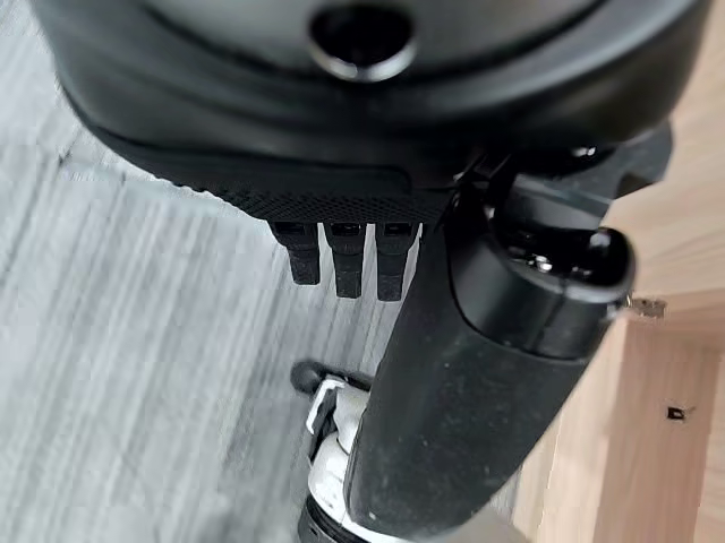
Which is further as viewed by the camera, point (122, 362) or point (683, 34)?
point (122, 362)

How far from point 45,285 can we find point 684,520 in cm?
104.7

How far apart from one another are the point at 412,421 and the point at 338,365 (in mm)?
506

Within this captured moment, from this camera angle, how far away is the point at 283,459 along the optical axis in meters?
0.53

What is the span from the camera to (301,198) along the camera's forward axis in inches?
3.03

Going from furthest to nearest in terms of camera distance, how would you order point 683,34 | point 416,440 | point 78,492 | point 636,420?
point 636,420, point 78,492, point 416,440, point 683,34

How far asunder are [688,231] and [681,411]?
0.41m

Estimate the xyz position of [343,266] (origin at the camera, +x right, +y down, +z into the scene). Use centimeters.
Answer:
(-1.8, -1.0, 16.9)

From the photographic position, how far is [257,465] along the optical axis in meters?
0.52

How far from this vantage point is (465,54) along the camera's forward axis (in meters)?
0.04

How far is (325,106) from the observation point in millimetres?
47

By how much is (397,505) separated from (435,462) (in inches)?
0.70

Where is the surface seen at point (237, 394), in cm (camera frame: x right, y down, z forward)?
(-21.6, 16.3, 52.1)

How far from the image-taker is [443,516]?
0.07 meters

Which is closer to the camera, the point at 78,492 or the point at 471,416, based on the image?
the point at 471,416

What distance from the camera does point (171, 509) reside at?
490 millimetres

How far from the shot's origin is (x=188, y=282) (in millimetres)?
519

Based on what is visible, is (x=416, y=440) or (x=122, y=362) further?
(x=122, y=362)

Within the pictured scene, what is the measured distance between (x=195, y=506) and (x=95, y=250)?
39.5 centimetres

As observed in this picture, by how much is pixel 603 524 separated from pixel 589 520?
26mm

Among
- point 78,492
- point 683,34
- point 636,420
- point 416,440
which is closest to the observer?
point 683,34

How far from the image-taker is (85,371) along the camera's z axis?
1.572 feet

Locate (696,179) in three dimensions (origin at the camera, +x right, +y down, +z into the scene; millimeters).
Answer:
(266, -91, 289)
